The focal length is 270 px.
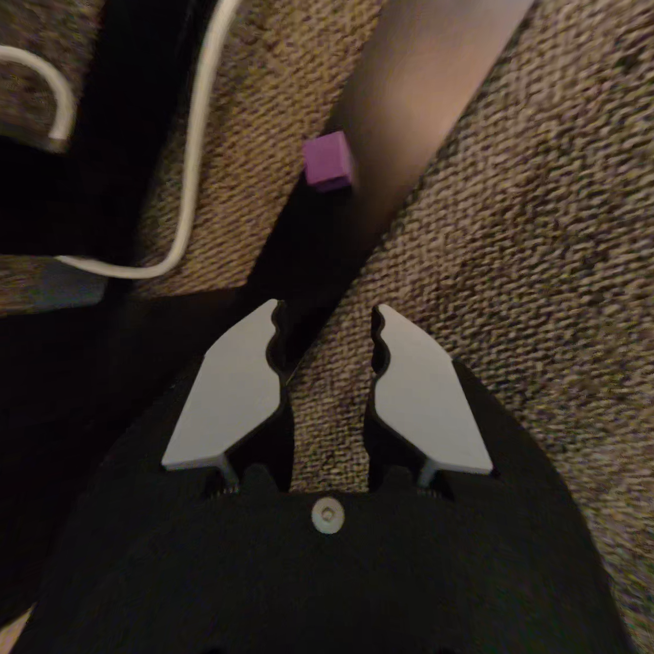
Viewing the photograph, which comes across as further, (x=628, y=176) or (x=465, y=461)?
(x=628, y=176)

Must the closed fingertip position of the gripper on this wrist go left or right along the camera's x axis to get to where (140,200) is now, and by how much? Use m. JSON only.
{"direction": "left", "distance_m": 0.177}

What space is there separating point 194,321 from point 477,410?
13.3cm

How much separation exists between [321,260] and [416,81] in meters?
0.122

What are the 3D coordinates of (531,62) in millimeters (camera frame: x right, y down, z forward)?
(129, -167, 173)

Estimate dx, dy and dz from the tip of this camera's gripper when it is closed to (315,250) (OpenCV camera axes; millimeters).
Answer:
(-9, -48, 63)

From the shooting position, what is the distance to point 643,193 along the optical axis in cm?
17.2

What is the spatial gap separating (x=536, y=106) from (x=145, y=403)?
0.280 meters

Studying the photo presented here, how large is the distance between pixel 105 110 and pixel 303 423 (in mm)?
325

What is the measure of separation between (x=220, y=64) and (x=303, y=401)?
11.66 inches

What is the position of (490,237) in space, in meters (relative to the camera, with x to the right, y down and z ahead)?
(0.118, -0.065, 0.199)

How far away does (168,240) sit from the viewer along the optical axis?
0.270 metres

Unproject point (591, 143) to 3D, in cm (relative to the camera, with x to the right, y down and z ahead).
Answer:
(16.7, -11.6, 17.3)

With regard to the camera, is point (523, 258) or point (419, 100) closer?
point (419, 100)

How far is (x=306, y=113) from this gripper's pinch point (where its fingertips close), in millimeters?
171

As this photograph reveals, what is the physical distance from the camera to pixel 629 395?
19.9cm

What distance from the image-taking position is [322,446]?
27.8 cm

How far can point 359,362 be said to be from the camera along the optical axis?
0.244 metres

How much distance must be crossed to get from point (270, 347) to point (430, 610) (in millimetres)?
77

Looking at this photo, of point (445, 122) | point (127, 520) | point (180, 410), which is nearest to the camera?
point (127, 520)

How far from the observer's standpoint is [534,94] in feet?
0.575

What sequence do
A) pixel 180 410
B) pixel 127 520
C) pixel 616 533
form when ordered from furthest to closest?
1. pixel 616 533
2. pixel 180 410
3. pixel 127 520

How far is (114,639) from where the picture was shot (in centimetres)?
3.7

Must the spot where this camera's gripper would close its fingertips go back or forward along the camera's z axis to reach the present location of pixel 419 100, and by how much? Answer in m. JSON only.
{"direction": "forward", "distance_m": 0.026}

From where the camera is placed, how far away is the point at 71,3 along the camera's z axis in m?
0.251

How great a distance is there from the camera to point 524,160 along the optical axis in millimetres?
184

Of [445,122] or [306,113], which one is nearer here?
[445,122]
